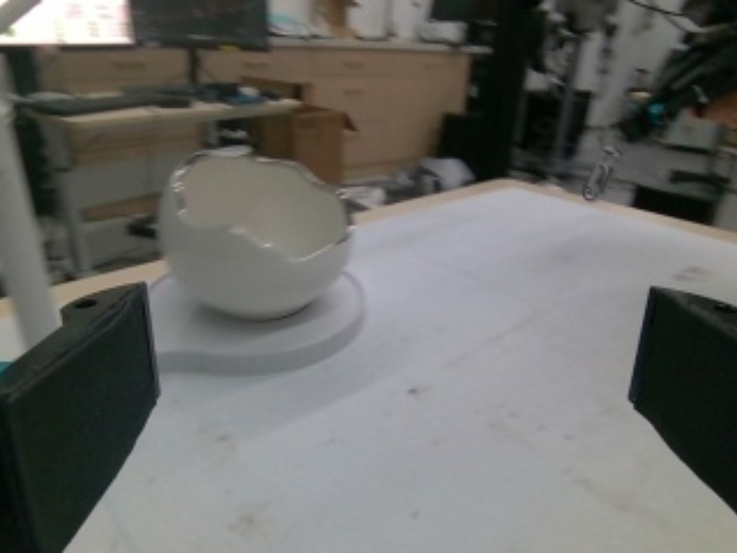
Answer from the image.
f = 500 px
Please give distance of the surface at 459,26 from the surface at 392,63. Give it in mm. 772 millimeters
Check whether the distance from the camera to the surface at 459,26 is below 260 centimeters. no
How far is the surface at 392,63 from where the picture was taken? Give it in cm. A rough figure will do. 308 centimeters
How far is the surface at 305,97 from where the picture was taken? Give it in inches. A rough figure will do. 109 inches
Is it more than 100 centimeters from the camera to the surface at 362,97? yes
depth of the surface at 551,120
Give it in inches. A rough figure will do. 146 inches
